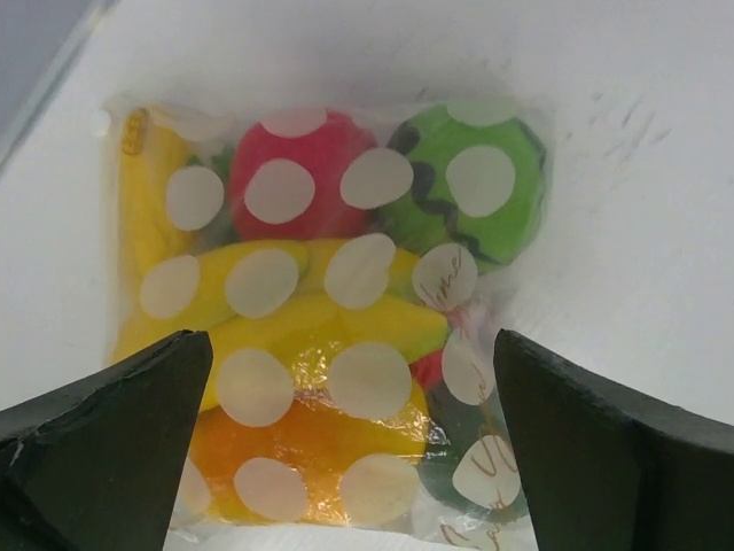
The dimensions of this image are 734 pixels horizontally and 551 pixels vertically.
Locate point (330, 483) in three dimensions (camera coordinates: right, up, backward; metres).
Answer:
(-0.016, -0.084, -0.197)

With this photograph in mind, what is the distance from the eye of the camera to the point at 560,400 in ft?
0.33

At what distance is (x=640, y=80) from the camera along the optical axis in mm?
273

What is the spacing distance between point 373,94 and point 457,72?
0.05 meters

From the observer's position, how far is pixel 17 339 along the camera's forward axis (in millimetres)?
316

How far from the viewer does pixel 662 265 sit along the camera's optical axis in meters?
0.28

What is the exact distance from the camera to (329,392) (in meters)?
0.20

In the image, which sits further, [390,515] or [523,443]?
[390,515]

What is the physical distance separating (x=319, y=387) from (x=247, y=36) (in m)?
0.21

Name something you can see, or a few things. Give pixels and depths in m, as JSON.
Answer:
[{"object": "yellow banana", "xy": [319, 321], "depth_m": 0.198}, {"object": "bag", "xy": [348, 344], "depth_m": 0.196}]

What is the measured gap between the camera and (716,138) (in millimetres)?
274

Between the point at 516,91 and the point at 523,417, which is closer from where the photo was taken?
the point at 523,417

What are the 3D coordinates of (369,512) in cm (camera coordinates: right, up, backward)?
(0.0, -9.5, -19.5)

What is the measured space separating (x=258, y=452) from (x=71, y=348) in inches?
7.53

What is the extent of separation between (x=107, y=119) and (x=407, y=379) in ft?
0.80

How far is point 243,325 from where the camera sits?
7.88 inches

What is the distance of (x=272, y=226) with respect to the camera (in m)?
0.23
